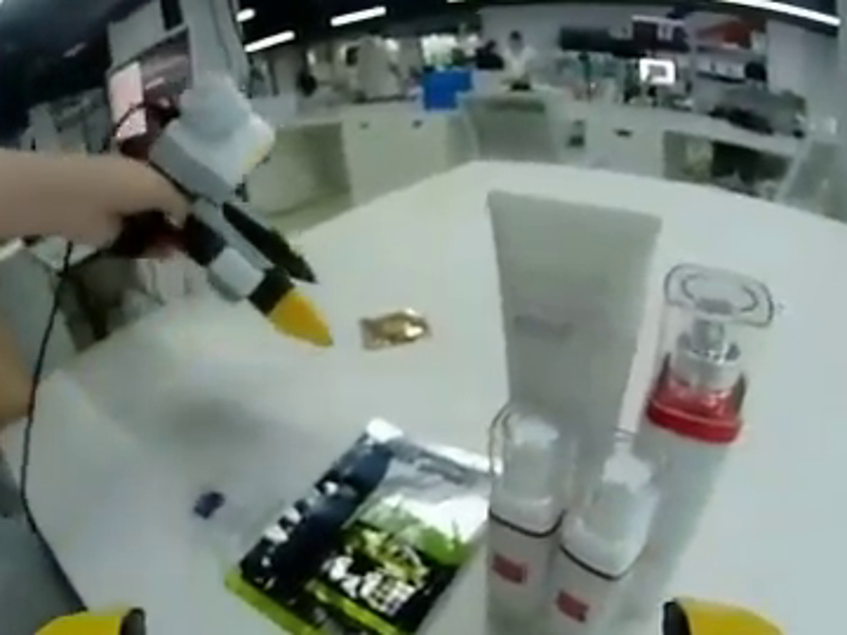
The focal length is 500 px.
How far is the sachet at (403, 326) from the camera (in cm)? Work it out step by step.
Physical size ≈ 6.6 cm
Edges: (360, 332), (428, 323)
Apparent size = √((428 − 360)² + (332 − 323)²) = 69 px
Distance from the camera = focal length × physical size ÷ apparent size = 500 × 6.6 ÷ 69 = 47.8 cm
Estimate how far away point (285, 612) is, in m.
0.245
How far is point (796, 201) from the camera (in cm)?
124.0
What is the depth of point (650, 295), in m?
0.485
